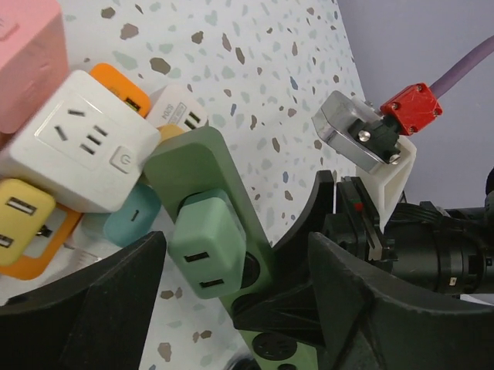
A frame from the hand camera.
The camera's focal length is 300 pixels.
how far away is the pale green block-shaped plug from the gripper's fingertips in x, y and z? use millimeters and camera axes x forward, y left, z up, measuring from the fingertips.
-9, 12, -3
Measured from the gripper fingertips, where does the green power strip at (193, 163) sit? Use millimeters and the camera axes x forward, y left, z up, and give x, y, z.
21, 25, 38
